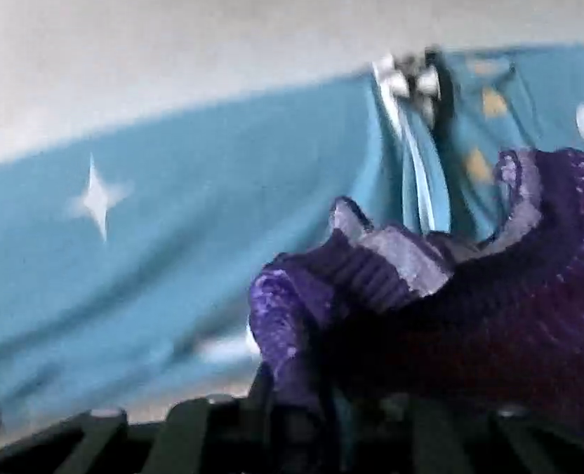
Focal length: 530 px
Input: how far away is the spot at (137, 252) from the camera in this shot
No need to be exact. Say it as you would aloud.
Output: Thirty centimetres
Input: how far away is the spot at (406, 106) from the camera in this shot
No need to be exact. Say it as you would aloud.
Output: Thirty-one centimetres
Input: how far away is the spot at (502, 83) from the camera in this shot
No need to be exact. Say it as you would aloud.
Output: Thirty-two centimetres
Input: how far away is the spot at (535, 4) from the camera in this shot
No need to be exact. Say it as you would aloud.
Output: Thirty-eight centimetres
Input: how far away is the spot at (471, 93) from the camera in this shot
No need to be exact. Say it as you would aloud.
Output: Thirty-one centimetres
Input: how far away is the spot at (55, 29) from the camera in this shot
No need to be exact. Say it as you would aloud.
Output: Thirty-four centimetres
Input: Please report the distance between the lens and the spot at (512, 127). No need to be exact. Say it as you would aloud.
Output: Thirty-one centimetres
